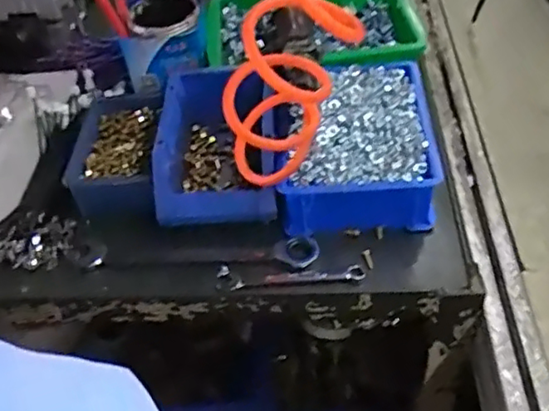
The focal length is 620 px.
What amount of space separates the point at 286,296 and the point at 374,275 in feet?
0.262

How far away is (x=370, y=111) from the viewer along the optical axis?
0.605 m

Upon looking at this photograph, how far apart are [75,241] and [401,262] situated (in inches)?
12.41

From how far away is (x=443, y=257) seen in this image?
0.551 metres

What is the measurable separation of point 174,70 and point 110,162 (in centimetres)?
12.7

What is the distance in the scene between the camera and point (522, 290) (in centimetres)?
54.2

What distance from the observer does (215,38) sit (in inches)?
28.04

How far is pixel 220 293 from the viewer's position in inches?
21.49

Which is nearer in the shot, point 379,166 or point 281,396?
point 379,166

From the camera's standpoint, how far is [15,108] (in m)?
0.751

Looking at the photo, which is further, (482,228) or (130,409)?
(482,228)

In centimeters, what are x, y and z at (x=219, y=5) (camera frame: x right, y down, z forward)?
(-6.6, -24.3, 75.6)

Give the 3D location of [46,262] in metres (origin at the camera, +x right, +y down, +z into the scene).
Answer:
(-0.215, 0.054, 0.592)

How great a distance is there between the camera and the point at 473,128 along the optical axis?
705mm

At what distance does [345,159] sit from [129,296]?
0.228 metres

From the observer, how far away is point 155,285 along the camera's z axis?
557 mm

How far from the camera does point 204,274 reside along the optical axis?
0.565 meters

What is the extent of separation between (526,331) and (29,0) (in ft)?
2.437

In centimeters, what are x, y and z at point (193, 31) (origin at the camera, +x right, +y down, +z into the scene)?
(-9.1, -19.5, 69.8)

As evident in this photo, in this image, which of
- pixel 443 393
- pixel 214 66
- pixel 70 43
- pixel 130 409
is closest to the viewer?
pixel 130 409

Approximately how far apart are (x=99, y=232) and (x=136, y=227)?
45mm

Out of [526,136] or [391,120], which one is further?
[526,136]

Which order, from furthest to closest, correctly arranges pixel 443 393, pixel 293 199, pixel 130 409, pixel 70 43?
pixel 70 43 → pixel 443 393 → pixel 293 199 → pixel 130 409
